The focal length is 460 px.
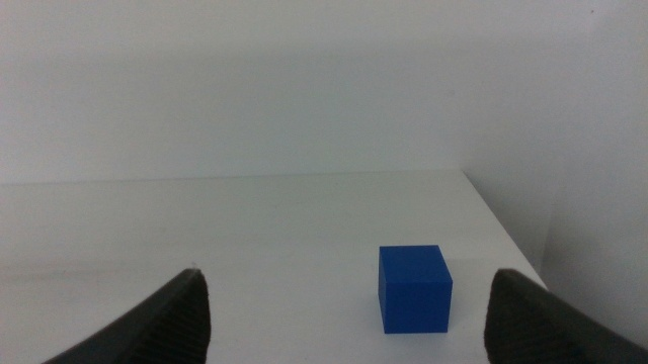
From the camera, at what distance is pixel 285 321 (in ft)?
1.250

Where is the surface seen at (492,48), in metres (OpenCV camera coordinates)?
(0.224, -0.174, 0.588)

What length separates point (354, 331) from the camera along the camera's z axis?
1.210 feet

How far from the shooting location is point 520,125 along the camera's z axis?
2.083 ft

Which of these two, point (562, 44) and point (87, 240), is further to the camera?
point (562, 44)

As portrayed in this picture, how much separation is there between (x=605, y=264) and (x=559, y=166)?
0.157 meters

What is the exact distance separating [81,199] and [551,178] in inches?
25.89

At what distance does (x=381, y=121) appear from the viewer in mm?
628

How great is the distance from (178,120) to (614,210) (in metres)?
0.561

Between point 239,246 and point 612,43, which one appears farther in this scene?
point 612,43

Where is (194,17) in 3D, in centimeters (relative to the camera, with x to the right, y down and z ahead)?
(-15.0, -20.5, 56.5)

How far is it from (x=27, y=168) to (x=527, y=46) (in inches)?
27.45

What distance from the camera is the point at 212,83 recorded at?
60.1 centimetres

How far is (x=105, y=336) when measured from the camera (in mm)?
83

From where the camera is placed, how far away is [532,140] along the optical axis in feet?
2.114

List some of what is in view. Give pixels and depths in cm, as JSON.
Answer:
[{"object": "blue cube", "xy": [414, 288], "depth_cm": 33.9}]

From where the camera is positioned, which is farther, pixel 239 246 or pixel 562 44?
pixel 562 44

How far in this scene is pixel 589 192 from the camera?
59.5cm
